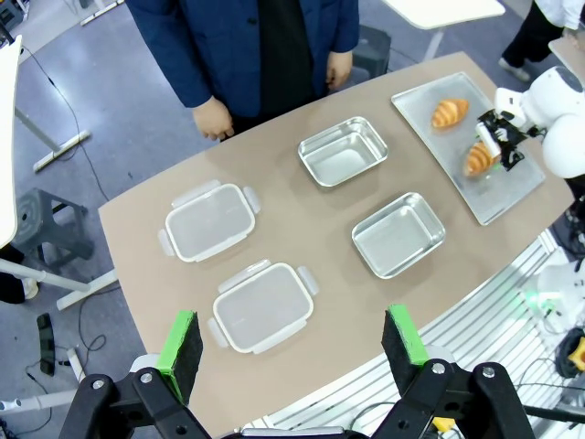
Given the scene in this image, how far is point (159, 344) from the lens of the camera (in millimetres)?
638

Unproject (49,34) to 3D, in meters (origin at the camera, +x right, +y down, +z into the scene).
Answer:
(-2.382, -1.867, 2.226)

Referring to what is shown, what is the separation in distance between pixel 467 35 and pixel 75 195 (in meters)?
3.101

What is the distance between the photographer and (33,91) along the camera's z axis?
2003 millimetres

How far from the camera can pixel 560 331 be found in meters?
0.715

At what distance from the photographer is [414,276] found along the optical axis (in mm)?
678

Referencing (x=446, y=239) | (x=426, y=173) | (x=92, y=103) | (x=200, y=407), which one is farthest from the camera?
(x=92, y=103)

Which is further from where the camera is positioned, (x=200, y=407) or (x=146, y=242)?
(x=146, y=242)

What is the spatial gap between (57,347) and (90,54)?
7.227 feet

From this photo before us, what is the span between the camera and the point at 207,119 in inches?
30.69

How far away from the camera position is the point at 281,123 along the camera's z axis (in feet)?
2.609

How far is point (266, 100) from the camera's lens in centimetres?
81.9

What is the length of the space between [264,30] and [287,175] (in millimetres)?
328

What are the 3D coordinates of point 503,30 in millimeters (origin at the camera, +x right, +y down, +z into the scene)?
(1910, -1754, 2196)

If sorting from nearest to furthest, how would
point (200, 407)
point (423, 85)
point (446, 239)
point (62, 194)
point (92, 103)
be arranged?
point (200, 407) < point (446, 239) < point (423, 85) < point (62, 194) < point (92, 103)

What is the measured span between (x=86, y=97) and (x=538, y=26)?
3.101 m

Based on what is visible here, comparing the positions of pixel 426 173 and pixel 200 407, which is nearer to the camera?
pixel 200 407

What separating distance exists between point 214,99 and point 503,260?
2.628ft

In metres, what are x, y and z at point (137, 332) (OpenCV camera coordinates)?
(-0.781, 0.545, 1.491)

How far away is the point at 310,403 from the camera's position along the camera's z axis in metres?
0.713

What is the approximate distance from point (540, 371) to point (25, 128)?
326.8 centimetres

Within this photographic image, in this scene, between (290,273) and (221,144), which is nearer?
(290,273)

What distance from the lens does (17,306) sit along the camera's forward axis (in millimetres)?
1506
